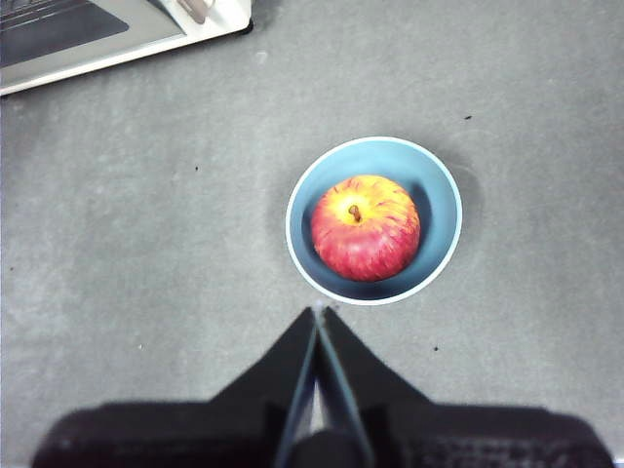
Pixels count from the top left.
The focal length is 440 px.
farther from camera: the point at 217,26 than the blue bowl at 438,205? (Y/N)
Y
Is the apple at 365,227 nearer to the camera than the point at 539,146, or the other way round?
The apple at 365,227
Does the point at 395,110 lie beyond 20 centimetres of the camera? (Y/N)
Y
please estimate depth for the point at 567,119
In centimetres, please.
33.9 centimetres
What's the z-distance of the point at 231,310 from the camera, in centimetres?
36.8 centimetres
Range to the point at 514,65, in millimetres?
363 millimetres
